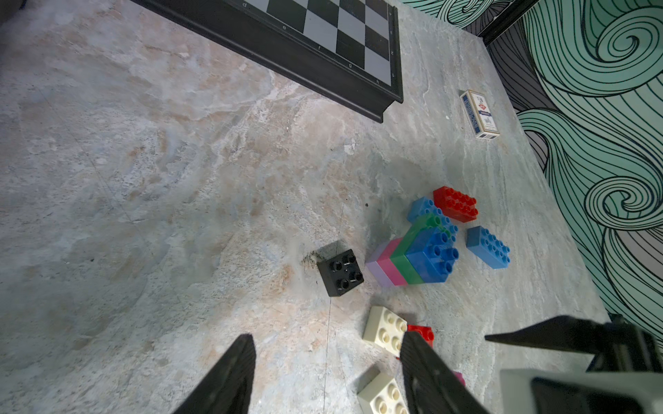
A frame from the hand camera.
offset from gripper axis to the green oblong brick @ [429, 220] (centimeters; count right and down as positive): [+10.0, +2.2]
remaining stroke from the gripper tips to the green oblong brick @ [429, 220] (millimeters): 136
